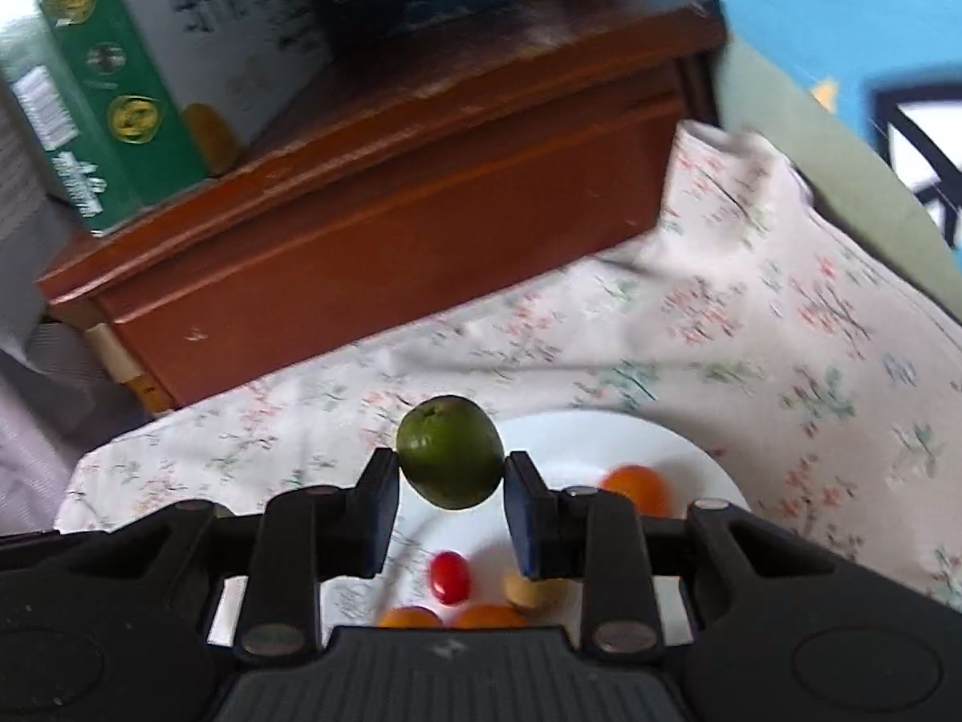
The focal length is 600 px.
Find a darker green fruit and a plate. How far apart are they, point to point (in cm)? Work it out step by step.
Darker green fruit: pixel (448, 451), depth ≈ 13.9 cm
Plate: pixel (583, 438), depth ≈ 29.2 cm
Offset in the image plane ≈ 7.3 cm
Depth offset = 29.2 - 13.9 = 15.3 cm
Total distance = sqrt(offset in the image plane^2 + depth offset^2) = sqrt(7.3^2 + 15.3^2) = 17.0 cm
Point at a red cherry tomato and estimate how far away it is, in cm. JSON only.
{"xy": [448, 576], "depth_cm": 25.1}
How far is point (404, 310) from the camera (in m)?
0.41
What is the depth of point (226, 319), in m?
0.41
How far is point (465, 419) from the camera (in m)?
0.14
